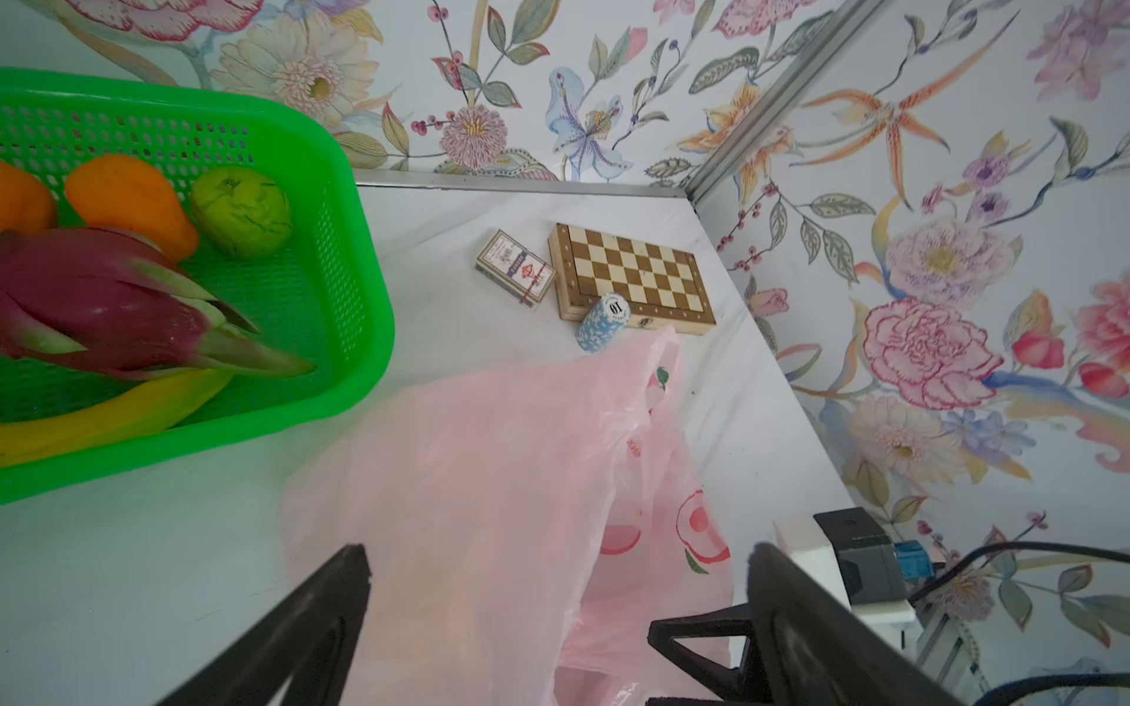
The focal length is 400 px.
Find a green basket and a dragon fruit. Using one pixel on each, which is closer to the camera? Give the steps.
Green basket: at (312, 295), depth ≈ 37.1 cm
Dragon fruit: at (103, 310), depth ≈ 23.6 cm
Comparison: 23.6 < 37.1
Answer: dragon fruit
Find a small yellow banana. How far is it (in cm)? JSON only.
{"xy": [162, 400], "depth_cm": 26.8}
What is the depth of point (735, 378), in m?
0.589
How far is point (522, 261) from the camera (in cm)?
48.2
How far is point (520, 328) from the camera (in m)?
0.462
